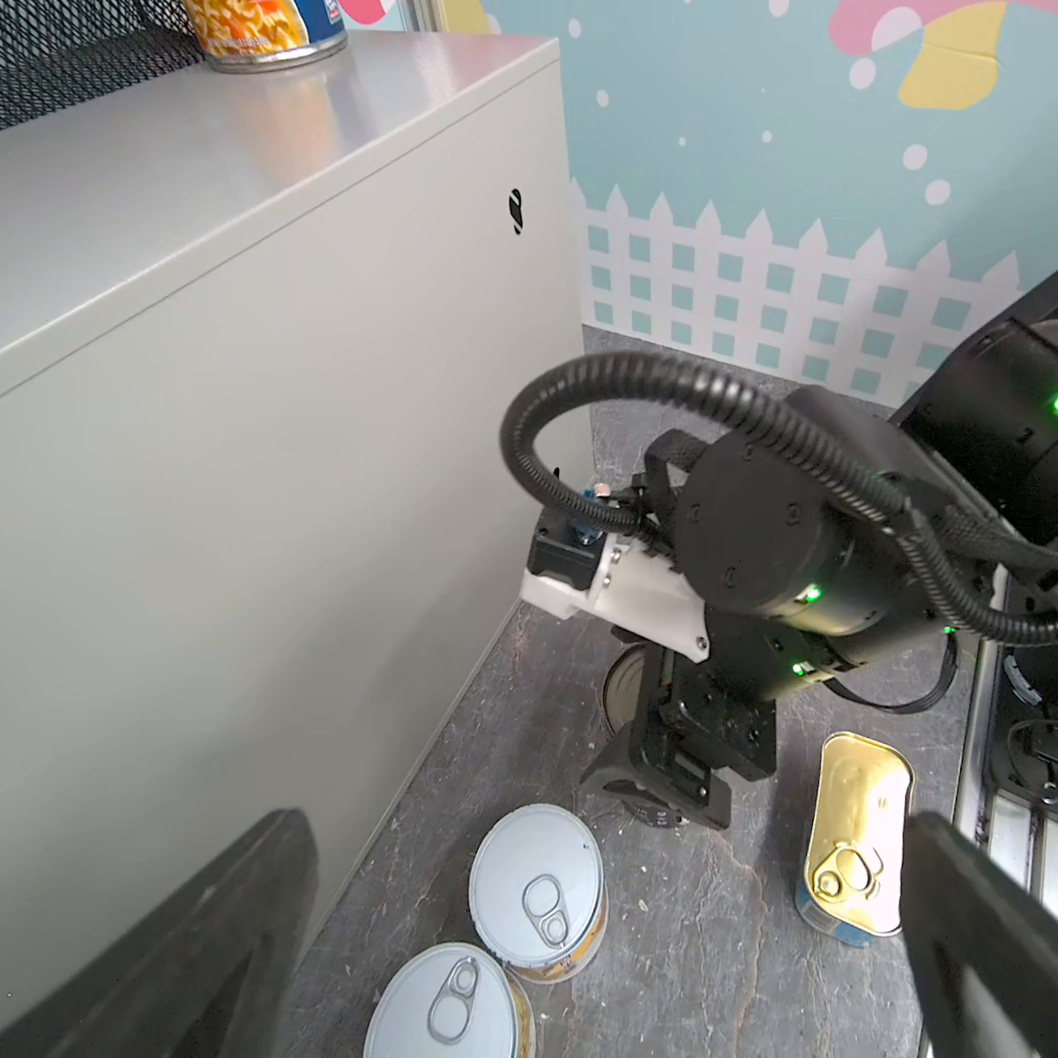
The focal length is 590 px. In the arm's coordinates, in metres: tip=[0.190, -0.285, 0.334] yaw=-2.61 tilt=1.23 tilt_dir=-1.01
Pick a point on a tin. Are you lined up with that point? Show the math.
Tin: at (256, 34)
Going straight down, the gripper lands at: (637, 1043)
Gap right in the picture ≈ -0.184 m
Gap up in the picture ≈ 0.380 m
Picture right, in the arm's axes = (cos(yaw), sin(yaw)) = (cos(-2.61), sin(-2.61)) = (-0.862, -0.507)
Picture up, in the arm's axes = (-sin(yaw), cos(yaw)) = (0.507, -0.862)
Move = gap right · picture right + gap up · picture up = -0.184 · (-0.862, -0.507) + 0.380 · (0.507, -0.862) = (0.351, -0.234) m
Target = tip + move = (0.190, -0.285) + (0.351, -0.234) = (0.541, -0.519) m
Length of the move = √(0.351² + (-0.234)²) = 0.422 m
Lined up (within 0.02 m)? 0.422 ≥ 0.02, so no
